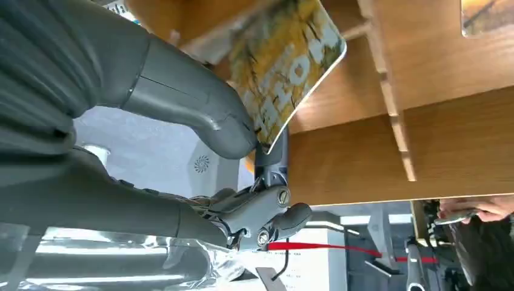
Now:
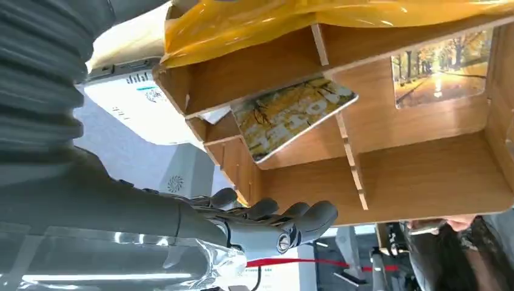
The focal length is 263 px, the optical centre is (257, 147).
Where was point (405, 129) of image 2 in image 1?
[473, 70]
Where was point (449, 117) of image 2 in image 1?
out of view
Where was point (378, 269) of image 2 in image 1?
[414, 260]
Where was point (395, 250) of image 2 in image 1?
[434, 242]
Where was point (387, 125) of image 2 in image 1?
[446, 65]
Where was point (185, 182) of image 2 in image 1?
[211, 163]
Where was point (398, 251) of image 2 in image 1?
[438, 243]
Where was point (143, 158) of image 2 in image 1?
[174, 140]
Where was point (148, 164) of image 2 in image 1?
[179, 147]
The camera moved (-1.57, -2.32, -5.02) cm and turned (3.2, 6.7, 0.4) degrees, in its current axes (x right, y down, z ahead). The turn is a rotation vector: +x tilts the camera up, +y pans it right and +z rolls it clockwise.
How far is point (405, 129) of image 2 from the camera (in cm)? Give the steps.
Match in image 1: (473, 70)
Lens distortion: small
Without the rotation = (473, 70) rotated by (-3.2, -6.7, -0.4) degrees = (423, 90)
Shift in y = 90 − 129 = -39 px
Pixels from centre = 90 − 147 = -57 px
Depth = (focal length × move down − pixels from centre × move ahead) ÷ shift = (263 × (-2.32) − (-57) × (-5.02)) ÷ (-39) = (-610.16 − 286.14) ÷ (-39) = -896.3 ÷ (-39) = 23.0 cm
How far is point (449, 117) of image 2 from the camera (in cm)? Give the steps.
Match in image 1: out of view, so can't triangulate
Depth ≈ 21.3 cm
